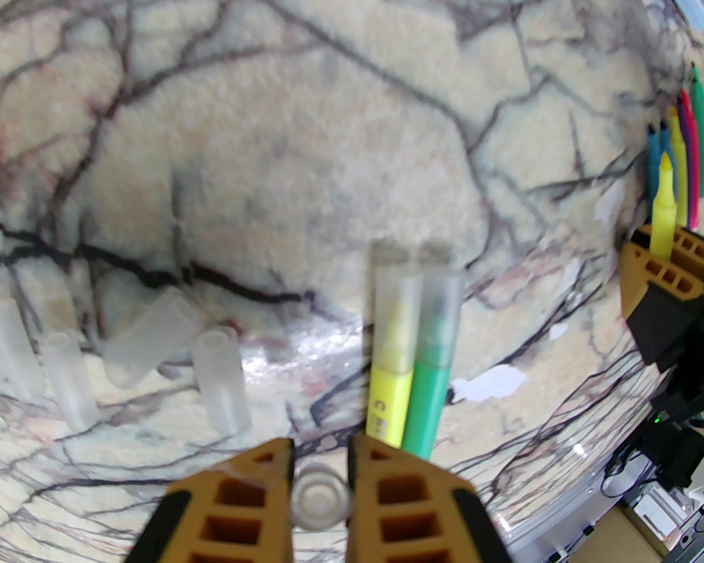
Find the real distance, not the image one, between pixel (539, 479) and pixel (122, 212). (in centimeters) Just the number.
33.8
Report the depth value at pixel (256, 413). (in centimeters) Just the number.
12.9
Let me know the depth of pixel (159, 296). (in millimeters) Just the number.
106
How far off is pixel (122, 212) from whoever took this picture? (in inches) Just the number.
3.7
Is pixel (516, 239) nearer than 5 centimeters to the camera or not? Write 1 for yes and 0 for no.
0
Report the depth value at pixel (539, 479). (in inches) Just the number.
8.9
